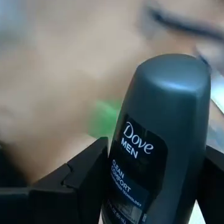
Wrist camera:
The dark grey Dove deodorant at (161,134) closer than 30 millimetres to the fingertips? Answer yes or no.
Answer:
no
